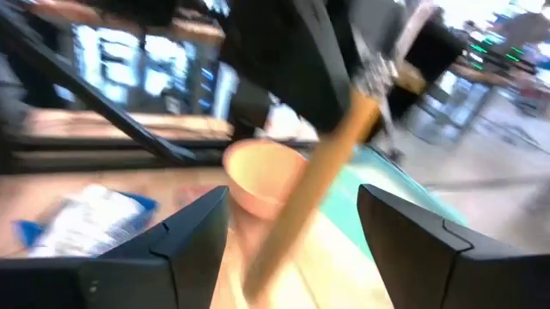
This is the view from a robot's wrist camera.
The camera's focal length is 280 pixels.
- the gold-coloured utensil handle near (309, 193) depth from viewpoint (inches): 3.6
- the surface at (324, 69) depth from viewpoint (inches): 3.3
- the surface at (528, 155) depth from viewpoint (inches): 139.7
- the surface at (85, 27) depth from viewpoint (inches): 46.2
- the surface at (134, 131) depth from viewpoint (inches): 16.7
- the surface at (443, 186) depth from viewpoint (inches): 97.3
